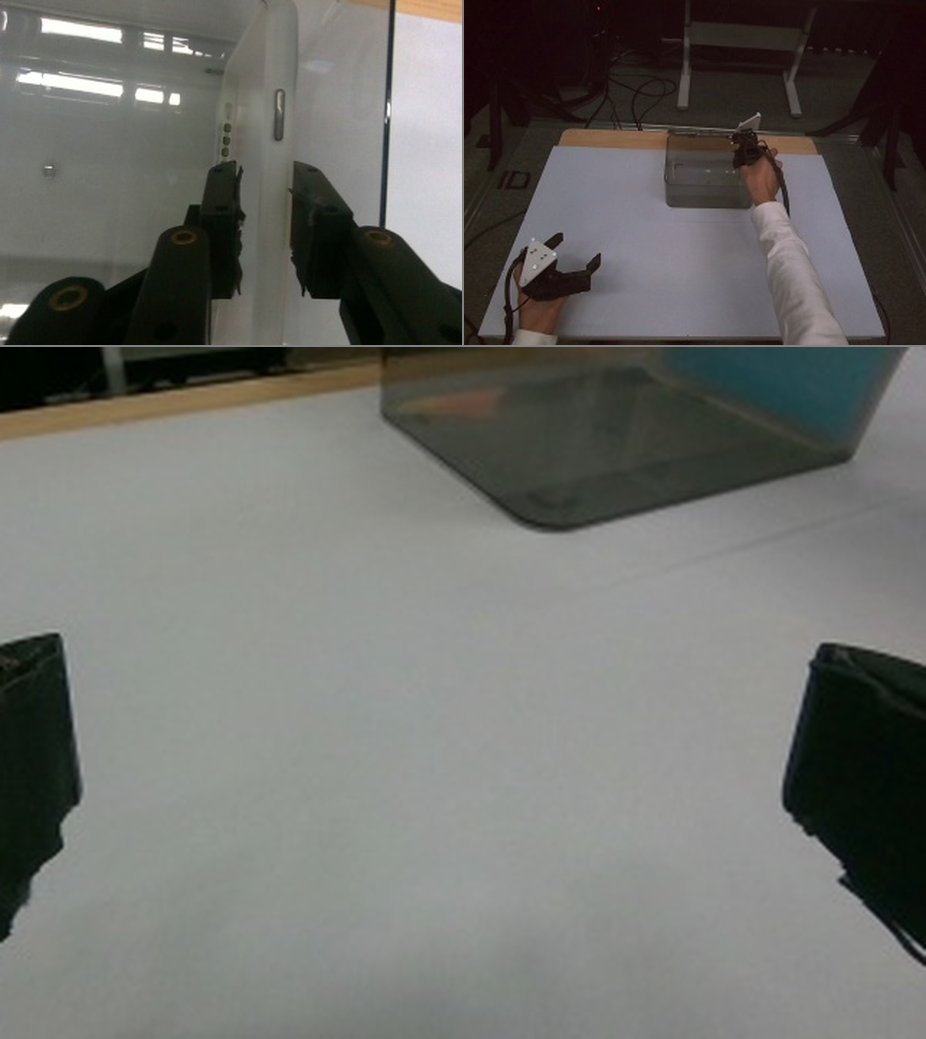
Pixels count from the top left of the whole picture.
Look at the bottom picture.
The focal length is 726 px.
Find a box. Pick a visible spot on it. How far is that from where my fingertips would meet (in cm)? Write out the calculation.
Where the fingertips would meet: at (425, 688), depth ≈ 11.4 cm
Box: at (592, 408), depth ≈ 28.8 cm
Ahead = object depth − fingertip depth = 28.8 − 11.4 = 17.4 cm
Right of the fingertips ≈ 8.1 cm
Down from the fingertips ≈ -10.0 cm
Total distance = √(ahead² + right² + down²) = √(17.4² + 8.1² + (-10.0)²) = 21.6 cm
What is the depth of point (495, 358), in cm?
31.0
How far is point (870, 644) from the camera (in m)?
0.266
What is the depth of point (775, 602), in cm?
28.5
